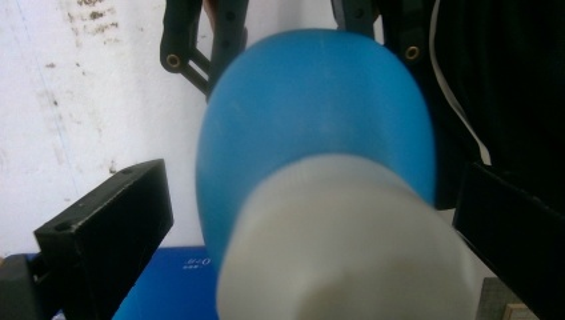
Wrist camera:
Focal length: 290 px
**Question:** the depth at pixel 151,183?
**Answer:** 10.3 centimetres

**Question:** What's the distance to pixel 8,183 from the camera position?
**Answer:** 27.5 centimetres

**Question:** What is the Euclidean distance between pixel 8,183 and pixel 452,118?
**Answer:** 47.9 centimetres

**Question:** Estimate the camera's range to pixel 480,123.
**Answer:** 33.1 centimetres

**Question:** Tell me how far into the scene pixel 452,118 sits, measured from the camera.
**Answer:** 34.7 centimetres

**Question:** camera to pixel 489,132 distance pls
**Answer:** 33.0 centimetres

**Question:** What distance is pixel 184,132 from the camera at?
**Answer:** 26.5 centimetres

